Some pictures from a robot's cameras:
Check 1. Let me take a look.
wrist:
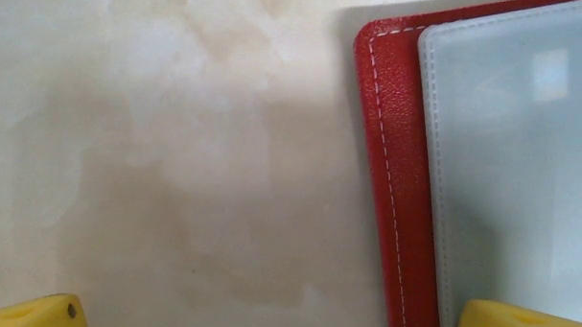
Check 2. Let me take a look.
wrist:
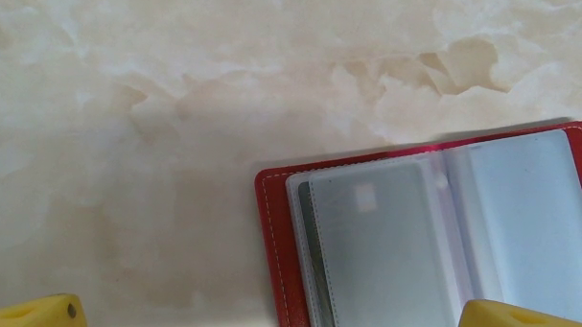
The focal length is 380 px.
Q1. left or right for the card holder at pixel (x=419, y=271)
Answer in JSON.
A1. {"value": "right"}

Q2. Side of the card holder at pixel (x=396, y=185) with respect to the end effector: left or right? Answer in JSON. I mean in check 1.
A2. {"value": "right"}

